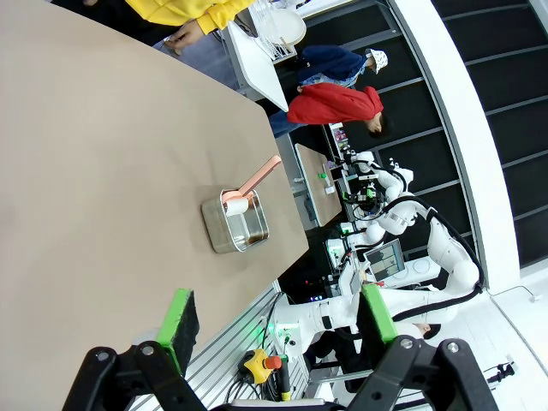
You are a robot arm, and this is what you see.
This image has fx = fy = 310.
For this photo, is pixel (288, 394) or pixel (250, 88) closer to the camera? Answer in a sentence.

Of the two, pixel (288, 394) and pixel (250, 88), the one nearest the camera is pixel (288, 394).

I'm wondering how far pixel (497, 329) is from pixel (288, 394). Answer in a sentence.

Pixel (288, 394) and pixel (497, 329) are 12.2 ft apart.

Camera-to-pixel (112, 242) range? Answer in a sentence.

The depth of pixel (112, 242) is 1.2 ft.

